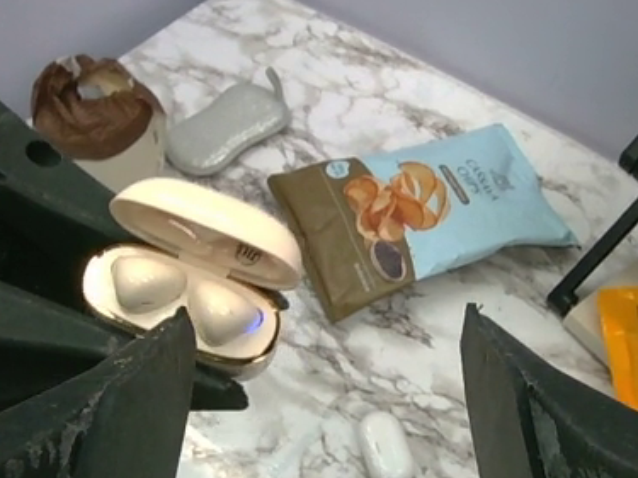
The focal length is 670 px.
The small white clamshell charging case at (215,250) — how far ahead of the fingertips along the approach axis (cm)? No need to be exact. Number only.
3
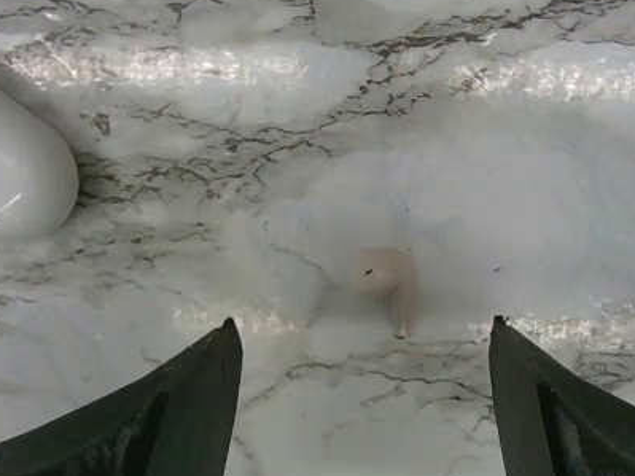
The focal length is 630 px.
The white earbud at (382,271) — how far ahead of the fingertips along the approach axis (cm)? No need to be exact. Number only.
5
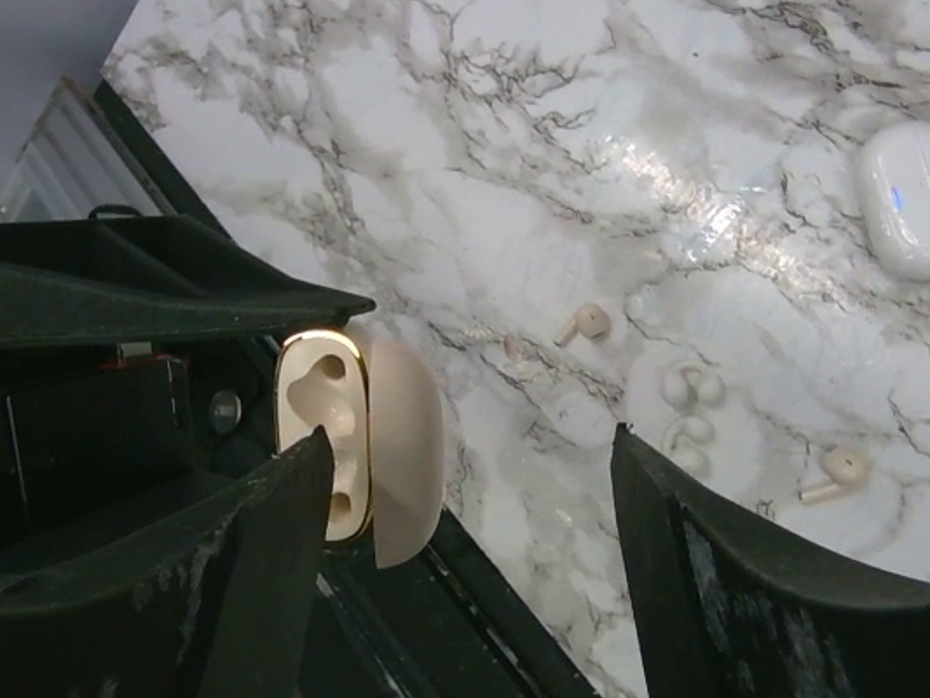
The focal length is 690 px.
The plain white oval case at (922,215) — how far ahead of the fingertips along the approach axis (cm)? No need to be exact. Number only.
14
